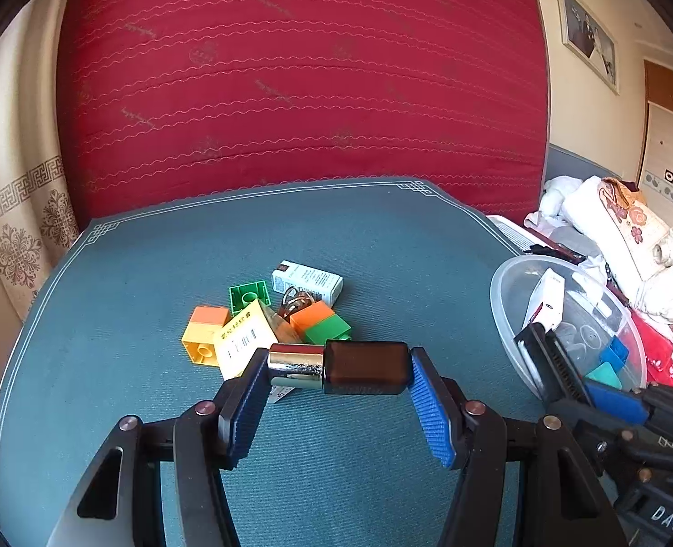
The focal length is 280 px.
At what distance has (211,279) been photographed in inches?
11.48

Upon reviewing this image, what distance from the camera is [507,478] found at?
5.00 inches

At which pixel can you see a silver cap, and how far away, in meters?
(296, 366), 0.104 meters

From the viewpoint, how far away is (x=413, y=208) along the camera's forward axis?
46.5 centimetres

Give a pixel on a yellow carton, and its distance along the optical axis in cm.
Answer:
(244, 341), 15.7 cm

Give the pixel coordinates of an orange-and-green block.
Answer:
(322, 321)

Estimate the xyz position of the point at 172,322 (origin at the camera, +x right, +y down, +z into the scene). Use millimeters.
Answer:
(-160, 47, 235)

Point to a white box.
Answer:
(308, 282)

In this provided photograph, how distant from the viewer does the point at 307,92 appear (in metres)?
0.525

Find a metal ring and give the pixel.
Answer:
(297, 303)

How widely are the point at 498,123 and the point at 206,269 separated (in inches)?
37.07

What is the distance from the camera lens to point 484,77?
24.45 inches

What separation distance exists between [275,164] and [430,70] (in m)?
0.491

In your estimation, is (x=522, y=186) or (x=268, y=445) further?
(x=522, y=186)

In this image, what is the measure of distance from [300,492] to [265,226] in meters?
0.341

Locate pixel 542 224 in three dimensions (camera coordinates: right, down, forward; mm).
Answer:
(860, -211, 921)

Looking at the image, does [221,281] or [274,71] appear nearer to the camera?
[221,281]

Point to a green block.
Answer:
[249, 291]

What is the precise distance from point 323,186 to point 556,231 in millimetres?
960

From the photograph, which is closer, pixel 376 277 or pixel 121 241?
pixel 376 277

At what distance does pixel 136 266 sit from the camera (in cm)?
30.5

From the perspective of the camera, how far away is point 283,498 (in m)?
0.127

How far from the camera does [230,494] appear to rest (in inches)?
4.86
